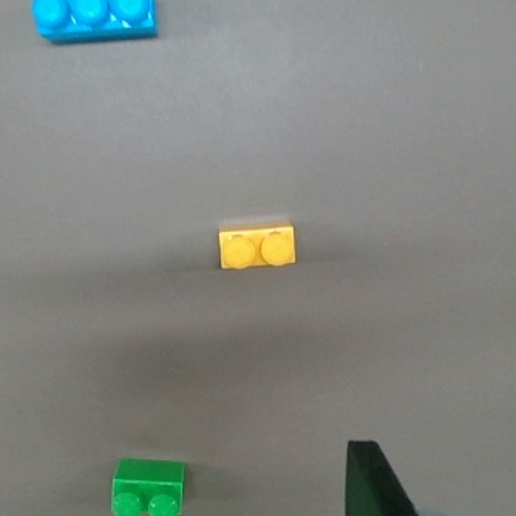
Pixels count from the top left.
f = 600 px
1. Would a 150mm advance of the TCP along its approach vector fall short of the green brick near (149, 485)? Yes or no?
Yes.
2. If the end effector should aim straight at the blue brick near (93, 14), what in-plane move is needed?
81mm left and 199mm up.
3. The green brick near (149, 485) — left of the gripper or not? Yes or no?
Yes.
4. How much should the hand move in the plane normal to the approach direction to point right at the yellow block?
59mm right and 18mm up.
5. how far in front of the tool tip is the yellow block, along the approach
337mm.
